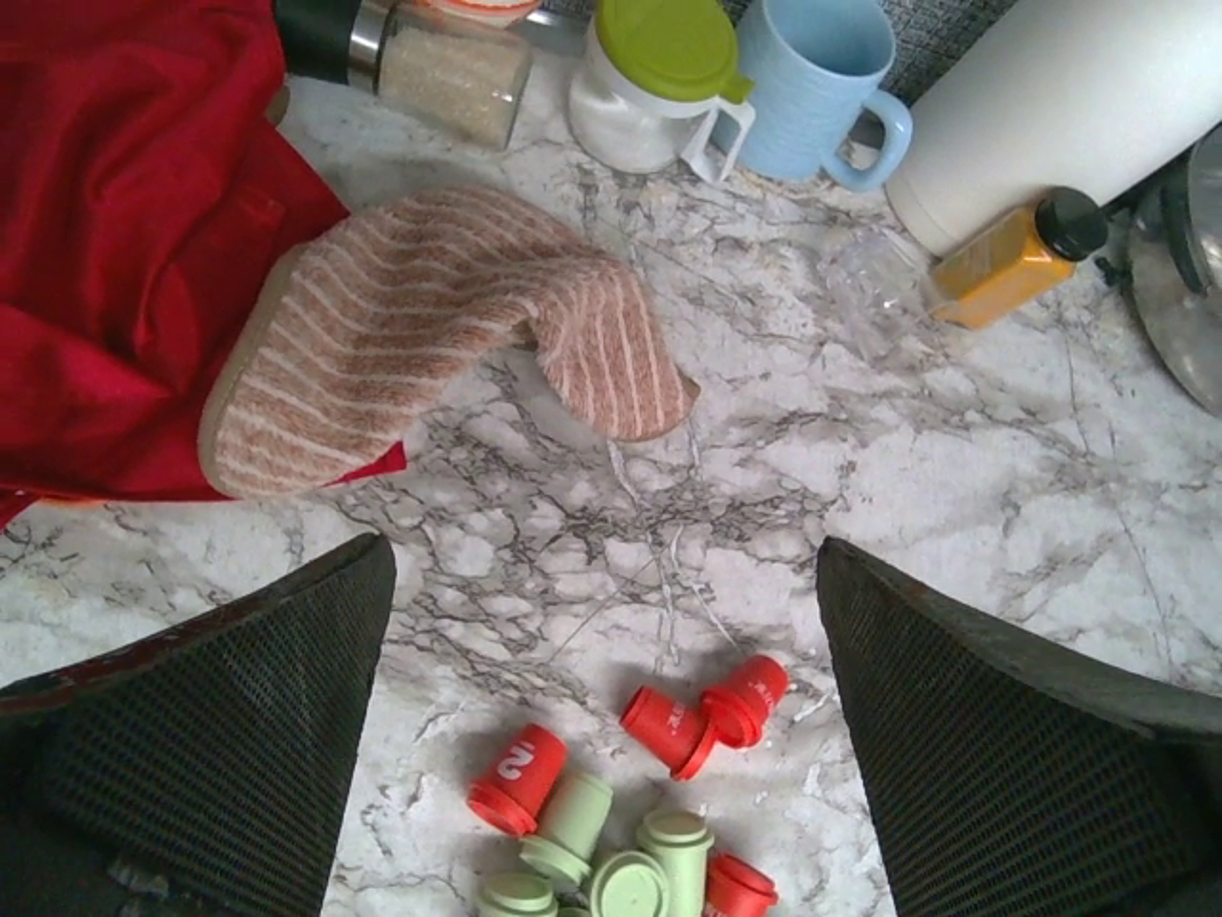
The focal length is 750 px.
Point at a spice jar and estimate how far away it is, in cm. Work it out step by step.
Pixel: (1033, 249)
Edges: (994, 223), (1036, 294)
Apparent size = √((1036 − 994)² + (294 − 223)²) = 82 px
Actual size ≈ 5.2 cm
Depth = focal length × actual size ÷ apparent size = 750 × 5.2 ÷ 82 = 47.6 cm
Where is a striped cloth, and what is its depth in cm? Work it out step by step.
Pixel: (379, 310)
Edges: (230, 362), (647, 299)
Apparent size = √((647 − 230)² + (362 − 299)²) = 422 px
Actual size ≈ 19.4 cm
Depth = focal length × actual size ÷ apparent size = 750 × 19.4 ÷ 422 = 34.5 cm
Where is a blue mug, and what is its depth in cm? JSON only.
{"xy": [816, 58], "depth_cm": 46.6}
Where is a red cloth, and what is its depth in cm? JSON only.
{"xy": [155, 199], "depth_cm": 32.3}
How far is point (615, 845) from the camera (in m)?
0.363
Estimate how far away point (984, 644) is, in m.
0.090
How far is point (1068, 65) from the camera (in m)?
0.408
